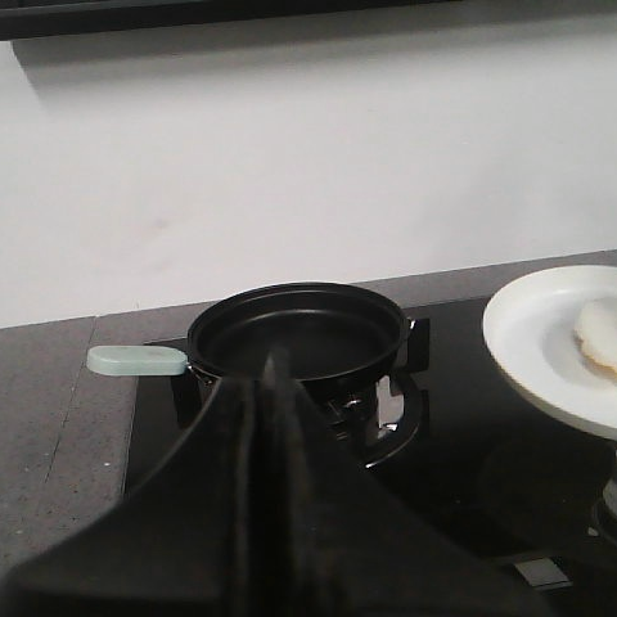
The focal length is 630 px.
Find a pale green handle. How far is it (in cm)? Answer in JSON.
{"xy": [115, 360], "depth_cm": 38.9}
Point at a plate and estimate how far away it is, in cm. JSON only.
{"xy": [528, 320], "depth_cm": 44.5}
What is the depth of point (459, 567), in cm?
6.2
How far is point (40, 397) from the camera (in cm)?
59.6
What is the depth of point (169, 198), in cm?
72.0
